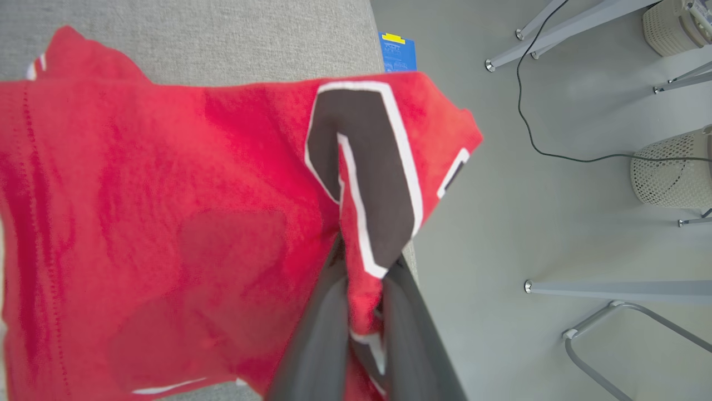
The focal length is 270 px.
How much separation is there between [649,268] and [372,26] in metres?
1.813

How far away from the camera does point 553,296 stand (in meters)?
1.093

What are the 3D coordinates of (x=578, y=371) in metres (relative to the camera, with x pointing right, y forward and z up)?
(0.982, 1.141, -0.757)

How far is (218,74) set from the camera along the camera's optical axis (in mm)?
179

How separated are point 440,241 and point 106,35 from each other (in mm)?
857

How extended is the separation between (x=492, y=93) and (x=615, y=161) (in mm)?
852

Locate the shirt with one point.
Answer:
(167, 195)

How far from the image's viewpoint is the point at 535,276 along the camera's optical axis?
1.047 m

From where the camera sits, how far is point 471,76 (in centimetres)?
99.0

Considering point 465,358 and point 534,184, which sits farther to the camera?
point 534,184

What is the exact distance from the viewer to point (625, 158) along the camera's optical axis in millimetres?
1350

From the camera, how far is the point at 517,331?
38.06 inches

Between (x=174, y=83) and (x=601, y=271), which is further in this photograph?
(x=601, y=271)

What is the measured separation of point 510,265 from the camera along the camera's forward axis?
3.173ft

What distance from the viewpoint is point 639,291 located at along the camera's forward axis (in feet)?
2.274

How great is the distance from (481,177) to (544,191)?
1.326 feet

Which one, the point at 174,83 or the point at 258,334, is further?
the point at 174,83

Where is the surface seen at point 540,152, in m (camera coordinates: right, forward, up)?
(0.767, 1.106, 0.189)
